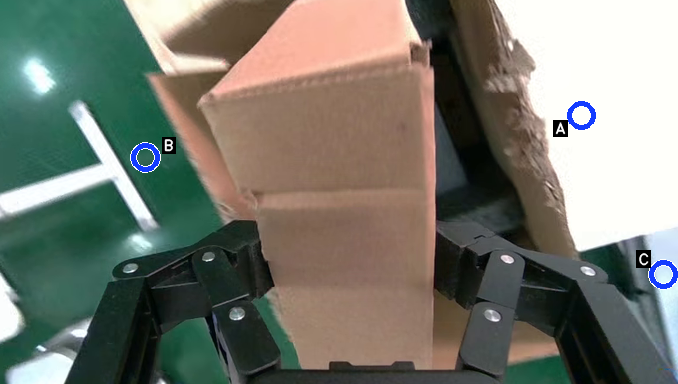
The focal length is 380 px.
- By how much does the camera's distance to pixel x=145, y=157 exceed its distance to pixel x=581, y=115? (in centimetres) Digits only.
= 15
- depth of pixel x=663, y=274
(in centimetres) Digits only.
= 56
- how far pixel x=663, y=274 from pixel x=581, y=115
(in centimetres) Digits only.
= 29
